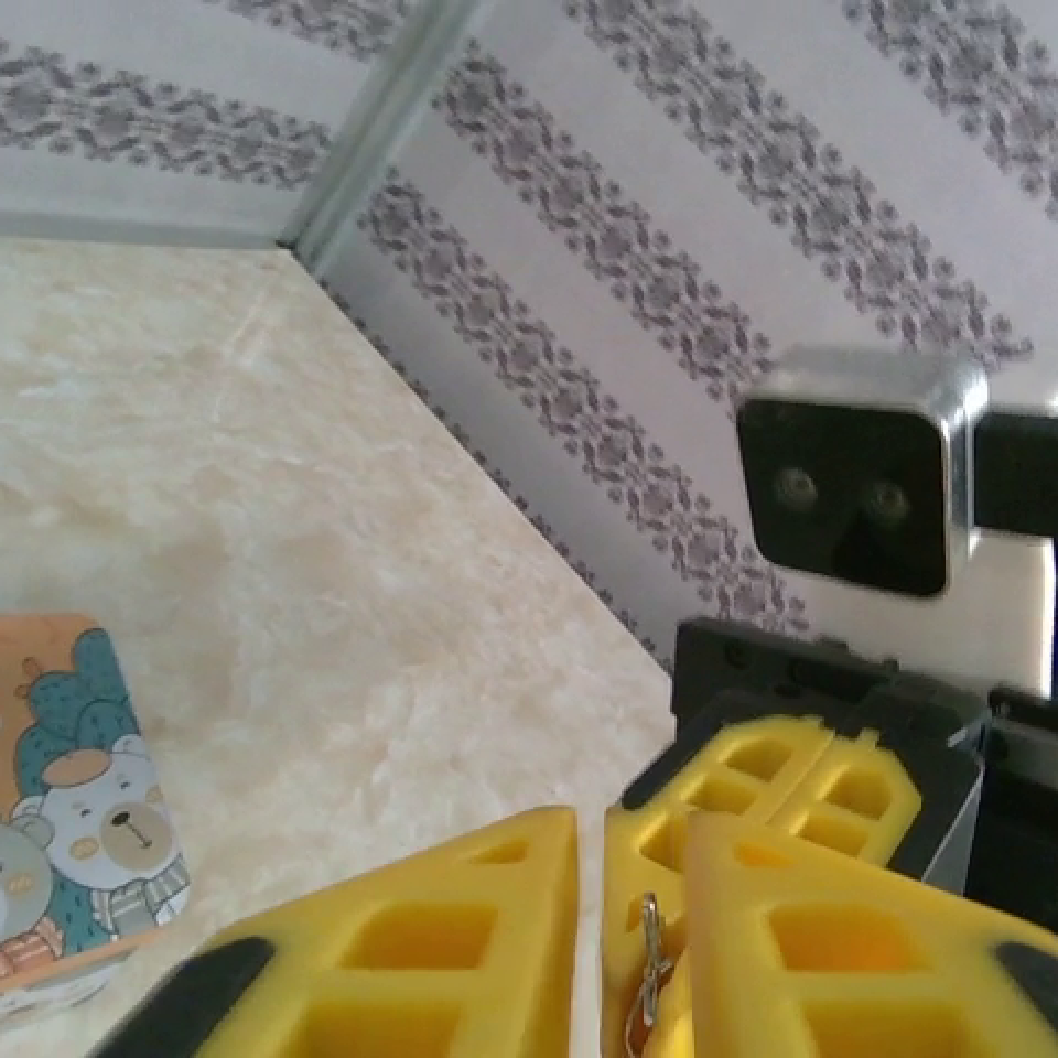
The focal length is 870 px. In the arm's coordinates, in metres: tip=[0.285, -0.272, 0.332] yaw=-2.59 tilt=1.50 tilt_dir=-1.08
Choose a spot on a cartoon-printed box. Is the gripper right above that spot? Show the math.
Cartoon-printed box: pixel (58, 860)
Spot straight below the gripper: below the picture
Offset right in the picture ~ -0.044 m
Offset up in the picture ~ 0.119 m
Picture right, in the arm's axes = (cos(yaw), sin(yaw)) = (cos(-2.59), sin(-2.59)) = (-0.852, -0.524)
Picture up, in the arm's axes = (-sin(yaw), cos(yaw)) = (0.524, -0.852)
Move = offset right * picture right + offset up * picture up = -0.044 * (-0.852, -0.524) + 0.119 * (0.524, -0.852) = (0.100, -0.078) m
Goal = tip + move = (0.285, -0.272) + (0.100, -0.078) = (0.385, -0.350) m
Length of the move = sqrt(0.100**2 + (-0.078)**2) = 0.127 m
Lined up (within 0.02 m)? 0.127 >= 0.02, so no
